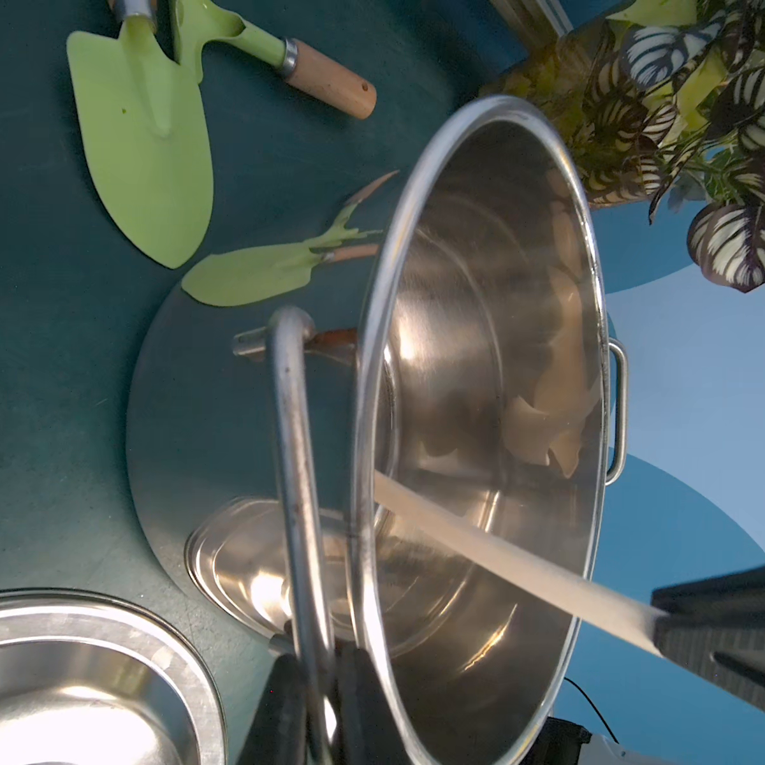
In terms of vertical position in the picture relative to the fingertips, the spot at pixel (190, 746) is further down.
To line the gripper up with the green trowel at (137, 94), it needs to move 9.7 cm left.
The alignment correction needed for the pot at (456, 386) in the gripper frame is 8.9 cm right and 4.2 cm down.
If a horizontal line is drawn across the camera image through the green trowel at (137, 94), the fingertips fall below it.
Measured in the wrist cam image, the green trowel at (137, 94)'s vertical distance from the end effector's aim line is 11.9 cm up.
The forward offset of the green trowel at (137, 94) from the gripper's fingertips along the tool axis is 19.5 cm.
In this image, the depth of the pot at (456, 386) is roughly 30.1 cm.
